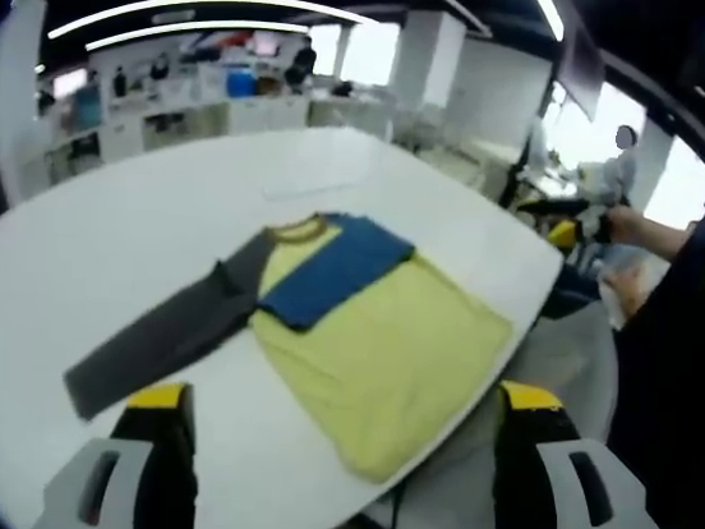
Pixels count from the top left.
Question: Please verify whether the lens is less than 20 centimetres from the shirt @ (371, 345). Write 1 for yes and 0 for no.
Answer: 0

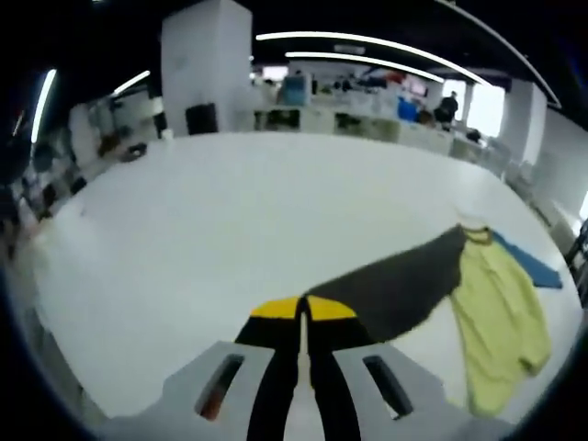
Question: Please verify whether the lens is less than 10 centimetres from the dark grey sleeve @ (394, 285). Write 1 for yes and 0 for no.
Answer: 0

